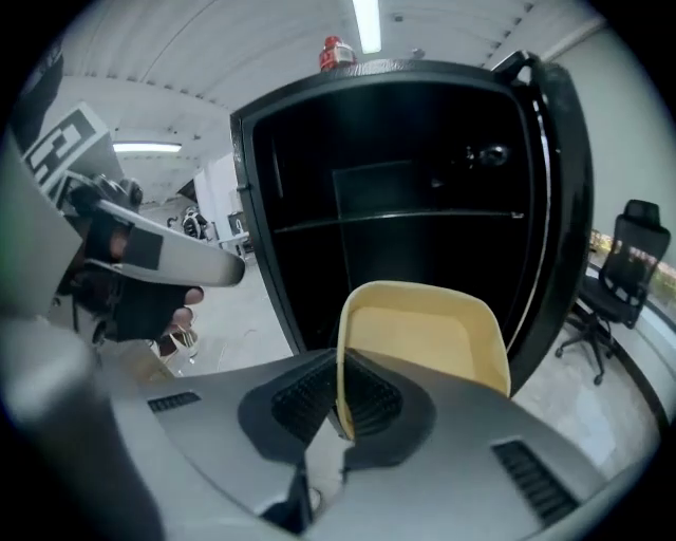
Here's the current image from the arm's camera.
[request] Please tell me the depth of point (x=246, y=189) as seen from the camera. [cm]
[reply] Roughly 18.8 centimetres.
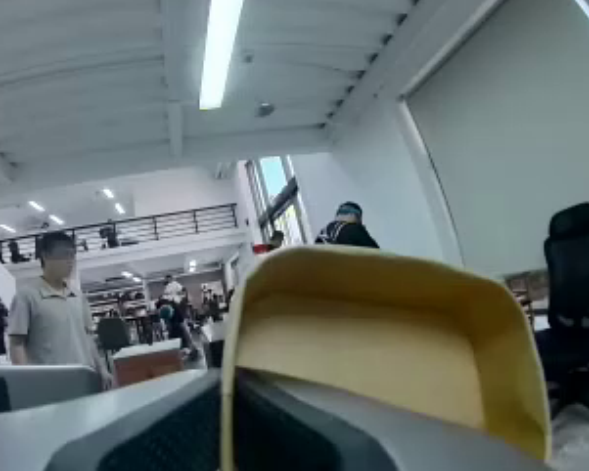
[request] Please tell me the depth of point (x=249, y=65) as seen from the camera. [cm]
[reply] Roughly 226.3 centimetres.
